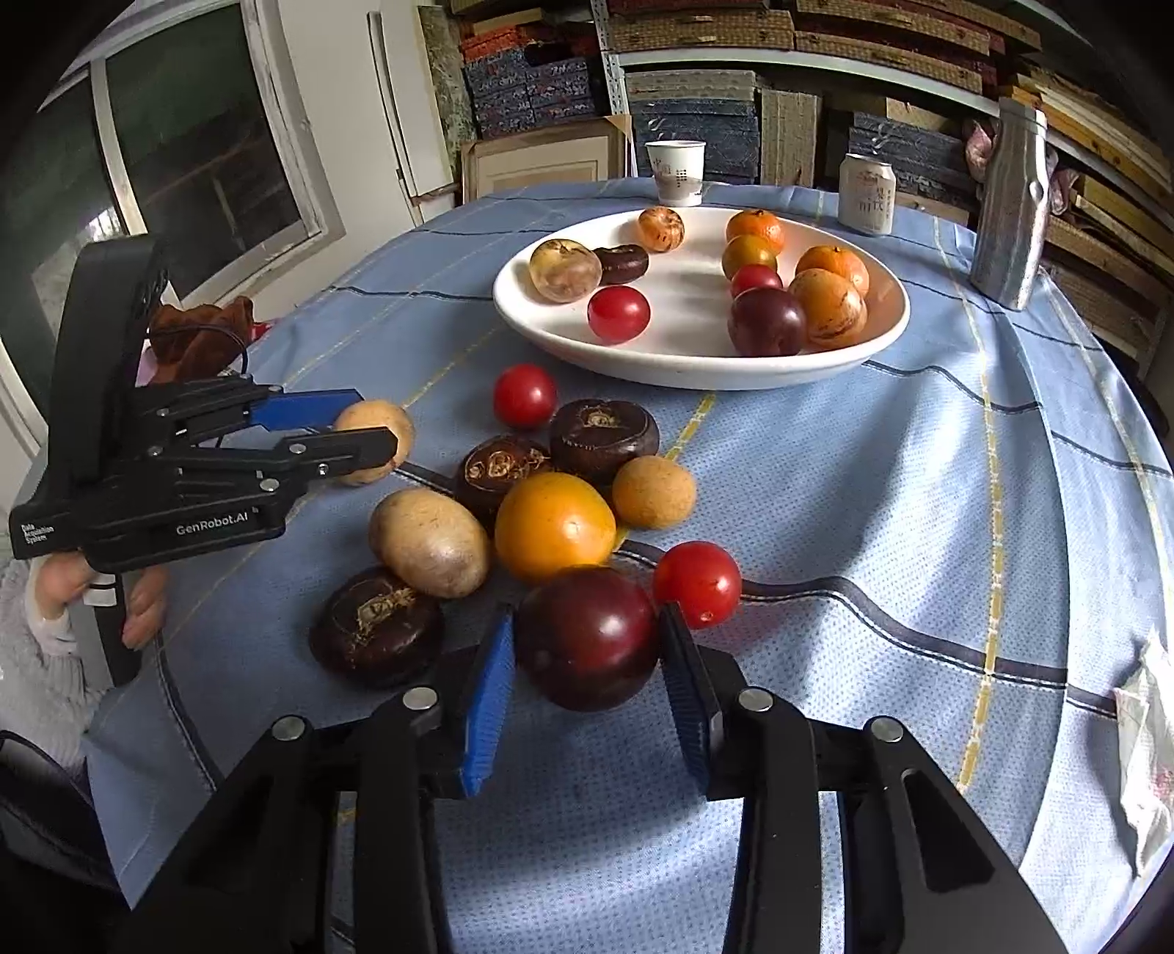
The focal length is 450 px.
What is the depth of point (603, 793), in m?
0.099
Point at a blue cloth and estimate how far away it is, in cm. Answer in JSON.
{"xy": [947, 528], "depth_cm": 13.9}
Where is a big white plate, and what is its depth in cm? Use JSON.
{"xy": [670, 339], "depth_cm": 23.1}
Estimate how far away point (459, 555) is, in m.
0.136
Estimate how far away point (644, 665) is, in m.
0.108
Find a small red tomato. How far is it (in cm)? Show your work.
Position in the image: (698, 577)
Endpoints: (664, 556), (735, 609)
Span in the image = sqrt((735 - 664)^2 + (609 - 556)^2) = 89 px
Actual span ≈ 2.7 cm
Distance = focal length * actual span / span in the image = 450 * 2.7 / 89 = 13.7 cm
